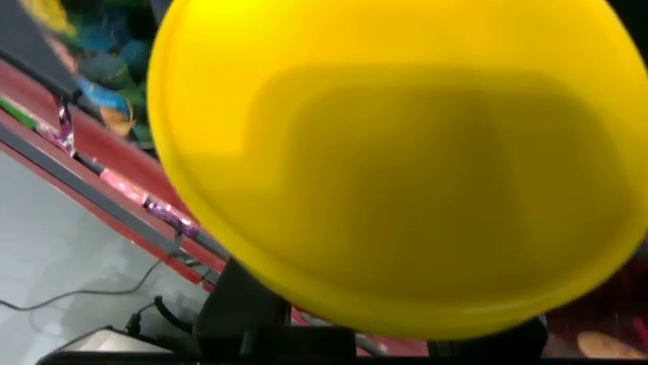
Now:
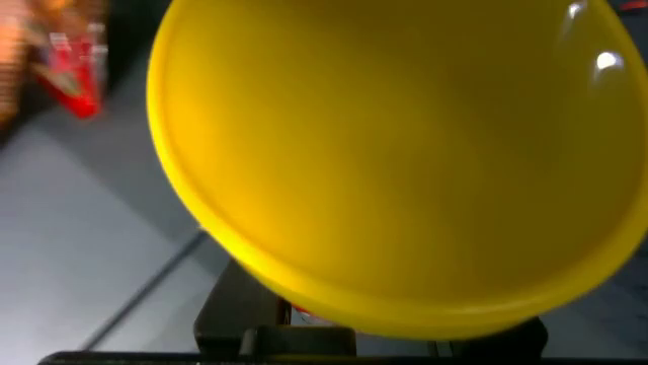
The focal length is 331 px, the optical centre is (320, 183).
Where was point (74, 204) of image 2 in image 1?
out of view
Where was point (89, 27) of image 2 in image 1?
out of view
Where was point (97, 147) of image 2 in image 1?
out of view
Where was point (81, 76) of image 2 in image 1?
out of view
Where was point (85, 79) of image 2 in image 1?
out of view
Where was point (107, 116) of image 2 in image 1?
out of view
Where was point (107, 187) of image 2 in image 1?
out of view
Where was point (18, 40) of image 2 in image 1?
out of view
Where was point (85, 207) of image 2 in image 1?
out of view
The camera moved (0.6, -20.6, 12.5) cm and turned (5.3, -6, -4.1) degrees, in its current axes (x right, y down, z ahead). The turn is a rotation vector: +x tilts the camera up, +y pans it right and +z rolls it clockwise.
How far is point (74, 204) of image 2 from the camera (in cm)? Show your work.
Match in image 1: out of view, so can't triangulate
Depth: about 26.6 cm
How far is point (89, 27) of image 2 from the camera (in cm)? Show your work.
Match in image 1: out of view, so can't triangulate
Depth: about 26.7 cm
